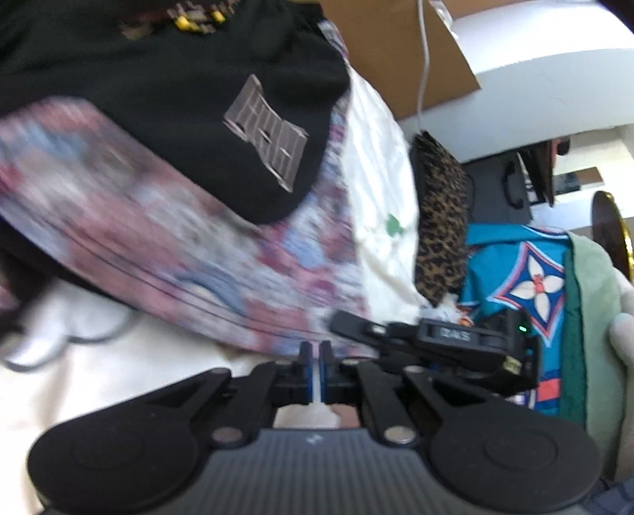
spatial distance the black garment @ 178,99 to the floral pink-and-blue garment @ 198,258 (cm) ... 11.4
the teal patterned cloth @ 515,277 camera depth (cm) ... 52.5
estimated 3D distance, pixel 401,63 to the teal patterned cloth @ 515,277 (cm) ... 49.2
